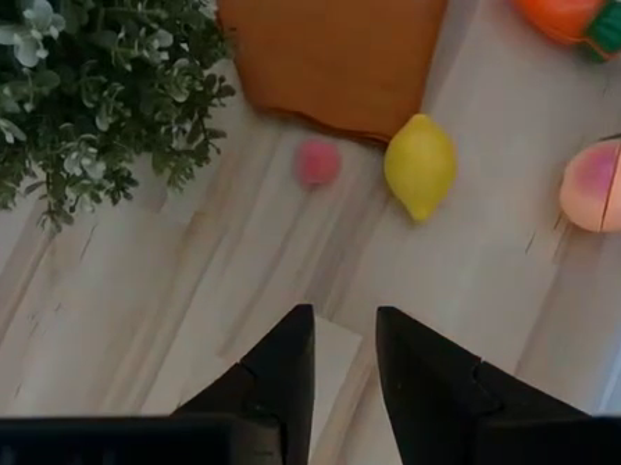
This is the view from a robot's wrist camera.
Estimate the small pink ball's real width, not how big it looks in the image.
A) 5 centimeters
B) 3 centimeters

B

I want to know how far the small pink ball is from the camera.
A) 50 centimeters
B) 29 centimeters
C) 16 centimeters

B

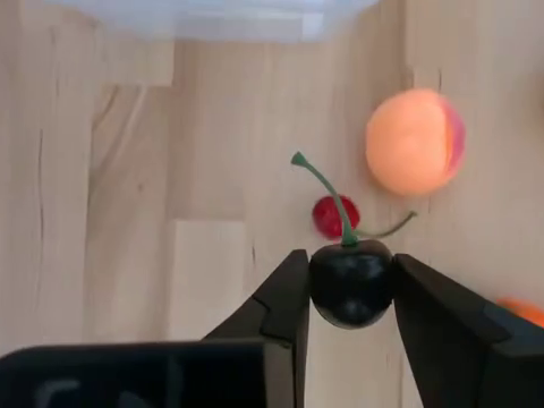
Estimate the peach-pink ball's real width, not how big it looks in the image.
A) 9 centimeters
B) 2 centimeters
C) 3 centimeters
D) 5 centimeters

D

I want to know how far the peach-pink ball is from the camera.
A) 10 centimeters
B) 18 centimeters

B

